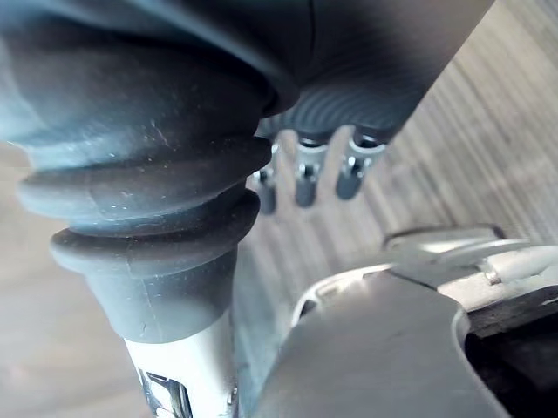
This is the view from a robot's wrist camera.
Question: Tell me the distance from the viewpoint to the point at (428, 220). I need it in mm.
Answer: around 509 mm

Question: The point at (469, 180) — depth? I need it in mm.
Answer: around 489 mm

Question: Report the depth value at the point at (501, 263). I need it in mm.
Answer: around 153 mm

Question: Would you say the point at (187, 327) or the point at (369, 25) is farther from the camera?
Answer: the point at (187, 327)

Question: How far does the camera sit from the point at (408, 289)? I need it in mm.
Answer: around 85 mm

Question: Need depth of the point at (333, 334) from the camera. I need it in mm.
Answer: around 94 mm

Question: how far away is the point at (408, 289) from the point at (428, 220)
I need it in mm.
Answer: around 495 mm

